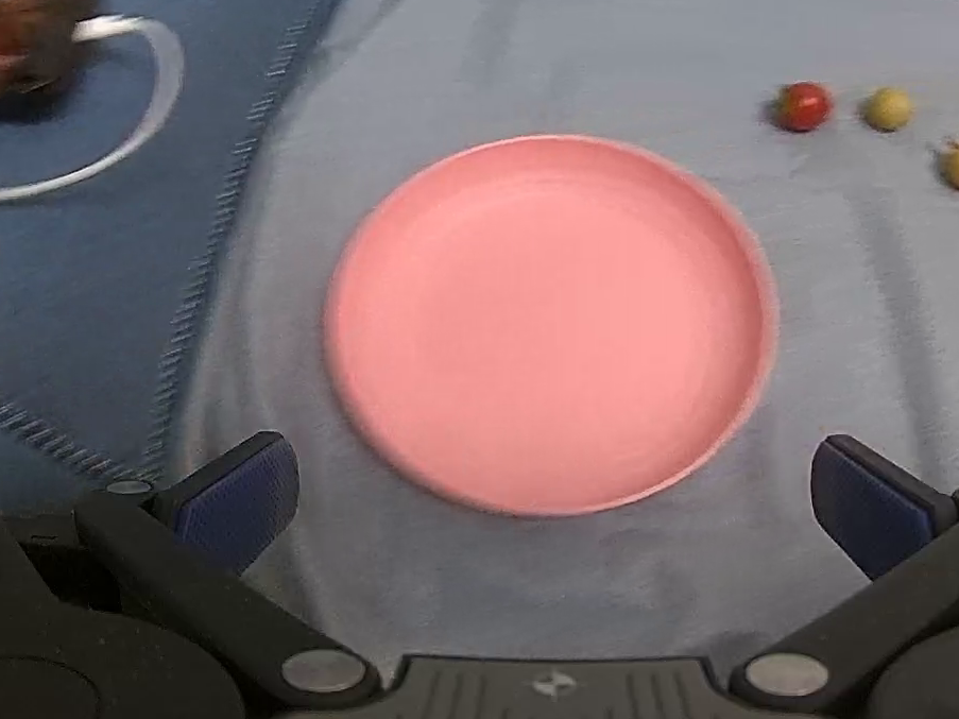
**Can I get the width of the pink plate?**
20.4 cm

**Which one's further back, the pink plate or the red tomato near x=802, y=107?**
the red tomato

